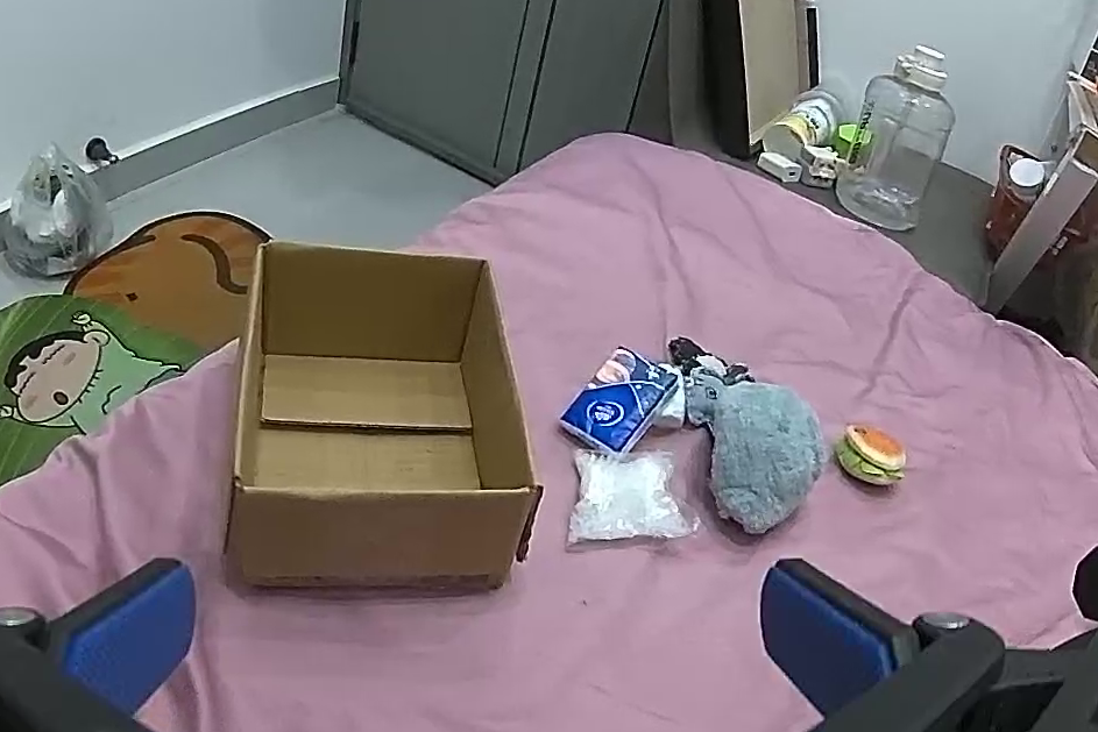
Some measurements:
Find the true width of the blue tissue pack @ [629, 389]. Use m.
0.052 m
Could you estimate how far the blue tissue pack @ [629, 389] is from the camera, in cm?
59.3 cm
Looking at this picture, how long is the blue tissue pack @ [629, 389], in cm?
7.4 cm
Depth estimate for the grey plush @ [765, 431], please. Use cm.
53.4 cm
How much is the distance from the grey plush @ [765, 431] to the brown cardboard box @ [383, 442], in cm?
24.7 cm
